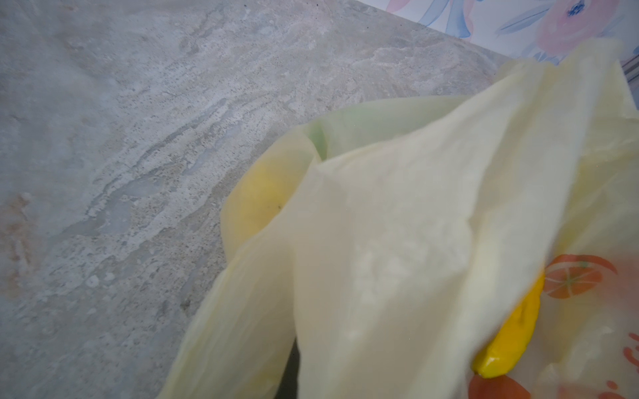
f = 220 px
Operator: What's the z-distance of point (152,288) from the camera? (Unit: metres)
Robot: 0.129 m
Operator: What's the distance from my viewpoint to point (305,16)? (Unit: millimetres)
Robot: 299 mm
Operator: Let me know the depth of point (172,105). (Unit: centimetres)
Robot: 18.4 cm
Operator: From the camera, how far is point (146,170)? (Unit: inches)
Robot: 6.1 in
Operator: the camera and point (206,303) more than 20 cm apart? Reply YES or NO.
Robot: NO
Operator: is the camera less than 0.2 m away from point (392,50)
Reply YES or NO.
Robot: NO
